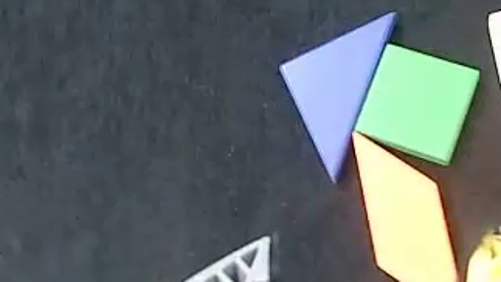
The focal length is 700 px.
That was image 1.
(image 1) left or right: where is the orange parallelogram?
right
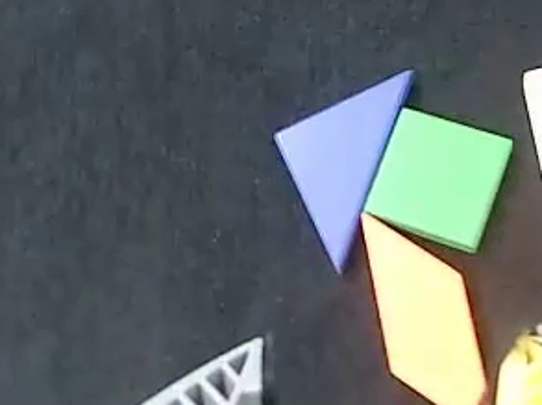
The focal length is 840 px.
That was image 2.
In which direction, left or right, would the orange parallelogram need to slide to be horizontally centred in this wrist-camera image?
left
